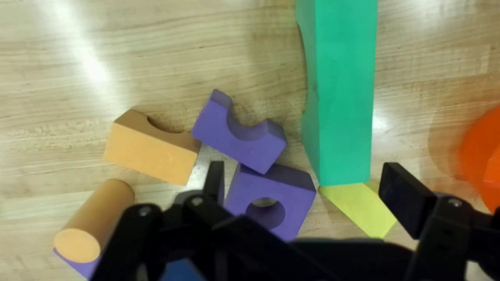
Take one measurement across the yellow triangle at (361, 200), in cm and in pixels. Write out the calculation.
Actual span: about 3.7 cm
Edge pixels: (347, 216), (372, 189)
Span in the image = sqrt((372 - 347)^2 + (216 - 189)^2) = 37 px
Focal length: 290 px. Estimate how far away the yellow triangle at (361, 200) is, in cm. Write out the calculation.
Depth = focal length * actual span / span in the image = 290 * 3.7 / 37 = 29.0 cm
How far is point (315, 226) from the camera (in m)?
0.330
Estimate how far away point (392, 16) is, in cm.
23.9
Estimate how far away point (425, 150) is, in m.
0.290
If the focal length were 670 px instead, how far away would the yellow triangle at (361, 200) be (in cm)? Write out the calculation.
Depth = focal length * actual span / span in the image = 670 * 3.7 / 37 = 67.0 cm
